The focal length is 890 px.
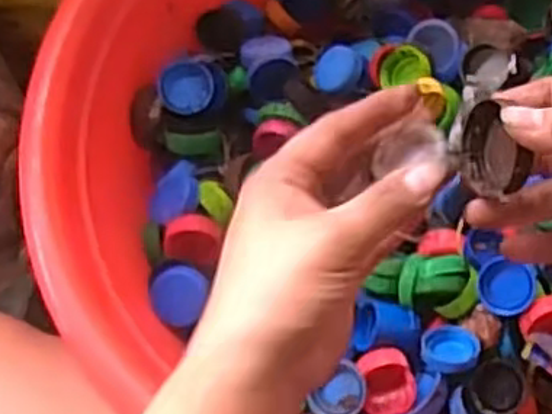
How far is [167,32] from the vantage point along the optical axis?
1.795ft

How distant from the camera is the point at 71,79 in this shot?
49.0 cm

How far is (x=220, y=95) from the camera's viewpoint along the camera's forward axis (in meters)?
0.535

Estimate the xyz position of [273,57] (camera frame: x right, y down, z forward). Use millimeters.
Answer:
(0, -91, 545)

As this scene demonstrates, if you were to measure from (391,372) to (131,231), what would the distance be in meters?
0.163

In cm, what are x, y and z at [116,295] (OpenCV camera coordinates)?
(-7.7, 4.4, 46.9)

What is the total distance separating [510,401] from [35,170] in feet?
0.891

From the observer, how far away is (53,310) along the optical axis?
1.472 ft

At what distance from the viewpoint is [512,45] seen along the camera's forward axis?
1.710ft

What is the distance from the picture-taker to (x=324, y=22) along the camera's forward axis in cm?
59.6

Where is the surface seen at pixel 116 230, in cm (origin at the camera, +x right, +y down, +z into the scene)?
(-8.2, 1.2, 50.1)

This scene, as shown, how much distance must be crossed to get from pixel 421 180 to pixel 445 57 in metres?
0.227

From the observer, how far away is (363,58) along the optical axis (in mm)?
535

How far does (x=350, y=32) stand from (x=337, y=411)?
0.256m

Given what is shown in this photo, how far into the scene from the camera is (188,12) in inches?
21.77

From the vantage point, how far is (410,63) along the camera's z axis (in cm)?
52.1
